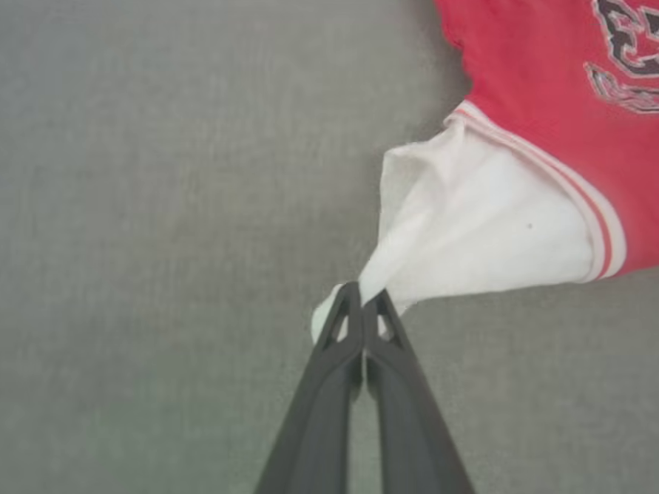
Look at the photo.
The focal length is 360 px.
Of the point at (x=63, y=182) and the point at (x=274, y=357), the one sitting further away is the point at (x=63, y=182).
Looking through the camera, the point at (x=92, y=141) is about 21.1 centimeters away.
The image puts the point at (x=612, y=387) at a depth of 15.8 centimeters.
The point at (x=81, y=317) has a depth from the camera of 17.8 centimeters.
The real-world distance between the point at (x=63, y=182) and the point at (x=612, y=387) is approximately 29.6 centimeters.
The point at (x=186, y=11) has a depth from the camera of 24.4 centimeters.
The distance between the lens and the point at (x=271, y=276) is 17.8 centimeters.
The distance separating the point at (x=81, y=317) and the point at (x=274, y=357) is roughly 9.2 centimeters.
